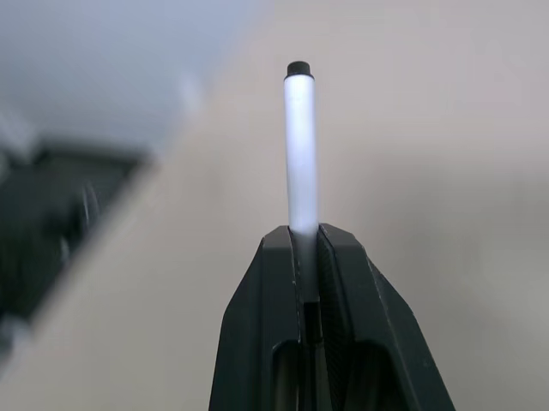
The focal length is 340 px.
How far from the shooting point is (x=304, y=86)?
90 mm

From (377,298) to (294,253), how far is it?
0.022m

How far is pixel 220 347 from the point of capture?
6.0 cm

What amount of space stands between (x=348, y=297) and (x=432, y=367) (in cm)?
1.8

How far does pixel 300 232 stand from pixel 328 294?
2.1 centimetres

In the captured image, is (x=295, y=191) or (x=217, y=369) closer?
(x=217, y=369)

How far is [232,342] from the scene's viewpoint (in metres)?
0.060

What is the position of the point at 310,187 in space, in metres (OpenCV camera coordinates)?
(0.009, -0.005, 0.091)

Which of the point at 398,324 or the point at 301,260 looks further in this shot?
the point at 301,260

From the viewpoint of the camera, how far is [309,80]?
0.091 metres

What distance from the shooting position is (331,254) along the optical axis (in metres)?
0.073

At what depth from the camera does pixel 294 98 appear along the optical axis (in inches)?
3.56

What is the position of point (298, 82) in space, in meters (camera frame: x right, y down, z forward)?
(0.006, -0.033, 0.090)

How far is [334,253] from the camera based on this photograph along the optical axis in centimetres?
7.3

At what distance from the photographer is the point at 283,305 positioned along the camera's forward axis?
6.2cm

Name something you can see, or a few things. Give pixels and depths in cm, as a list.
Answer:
- white-barrelled marker [300, 145]: 9.0 cm

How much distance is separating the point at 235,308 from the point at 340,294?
21 millimetres
